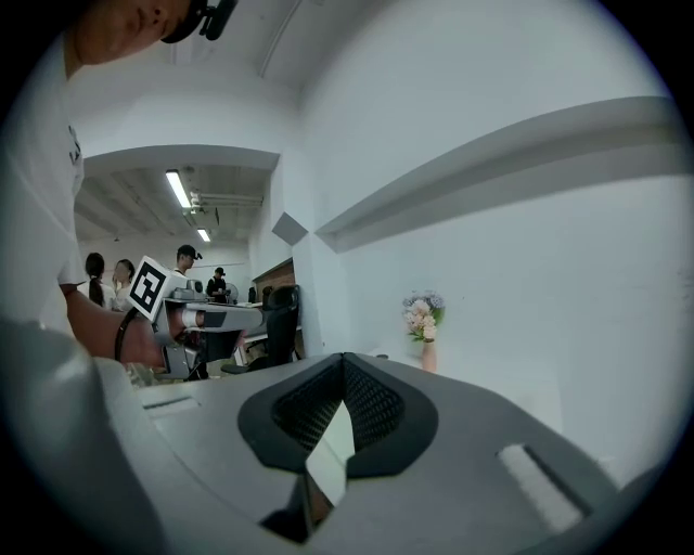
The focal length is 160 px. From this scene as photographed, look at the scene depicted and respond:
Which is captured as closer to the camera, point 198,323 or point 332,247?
point 198,323

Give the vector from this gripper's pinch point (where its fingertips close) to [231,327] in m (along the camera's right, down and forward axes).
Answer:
(-0.141, 0.015, 0.072)

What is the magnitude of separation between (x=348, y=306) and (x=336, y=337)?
0.235m

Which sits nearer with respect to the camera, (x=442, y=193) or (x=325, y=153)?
(x=442, y=193)

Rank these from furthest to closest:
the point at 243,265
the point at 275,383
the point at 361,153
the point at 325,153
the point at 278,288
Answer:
1. the point at 243,265
2. the point at 278,288
3. the point at 325,153
4. the point at 361,153
5. the point at 275,383

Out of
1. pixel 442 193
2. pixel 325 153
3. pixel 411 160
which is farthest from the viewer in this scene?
pixel 325 153

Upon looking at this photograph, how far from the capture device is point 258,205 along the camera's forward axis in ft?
9.883

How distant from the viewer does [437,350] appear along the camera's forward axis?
59.9 centimetres

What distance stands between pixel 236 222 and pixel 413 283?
5.153 meters

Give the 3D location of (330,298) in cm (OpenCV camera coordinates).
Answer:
(-11.4, 15.8, 108.4)

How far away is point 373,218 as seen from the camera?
83.1cm

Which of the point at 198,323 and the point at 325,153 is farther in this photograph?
the point at 325,153

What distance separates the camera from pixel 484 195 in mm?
413

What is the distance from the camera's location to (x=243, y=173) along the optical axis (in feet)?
8.088

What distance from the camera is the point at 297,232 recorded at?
44.37 inches

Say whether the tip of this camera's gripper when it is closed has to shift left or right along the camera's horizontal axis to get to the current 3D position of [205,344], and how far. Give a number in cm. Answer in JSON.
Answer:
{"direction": "left", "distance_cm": 19.8}

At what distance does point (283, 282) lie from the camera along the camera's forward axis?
8.533 ft

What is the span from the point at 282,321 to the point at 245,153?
1.294m

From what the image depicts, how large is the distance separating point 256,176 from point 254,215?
1521mm

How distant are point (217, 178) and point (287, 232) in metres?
2.802

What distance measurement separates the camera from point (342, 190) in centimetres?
75.9

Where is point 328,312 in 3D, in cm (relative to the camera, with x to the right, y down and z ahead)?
(-12.7, 25.0, 106.5)

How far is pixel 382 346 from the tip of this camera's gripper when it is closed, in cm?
86.3

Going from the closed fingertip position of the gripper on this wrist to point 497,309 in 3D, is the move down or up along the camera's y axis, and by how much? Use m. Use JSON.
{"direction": "down", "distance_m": 0.060}

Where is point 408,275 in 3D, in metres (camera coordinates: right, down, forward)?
(0.271, 0.003, 0.699)

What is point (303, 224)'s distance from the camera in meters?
1.018

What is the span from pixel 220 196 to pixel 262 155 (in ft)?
7.682
